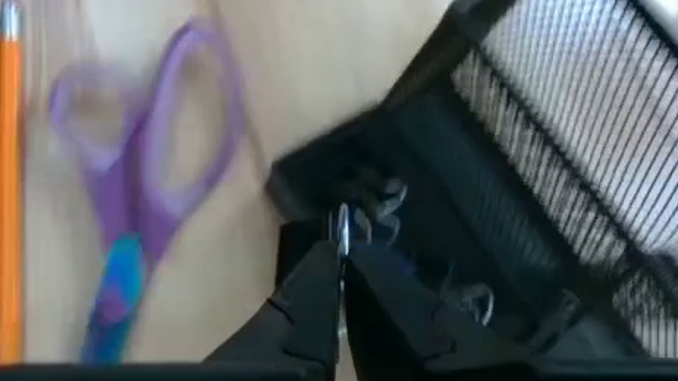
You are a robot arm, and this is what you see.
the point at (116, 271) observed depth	17.5 centimetres
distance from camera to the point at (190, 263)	18.7 centimetres
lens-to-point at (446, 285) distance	20.0 centimetres
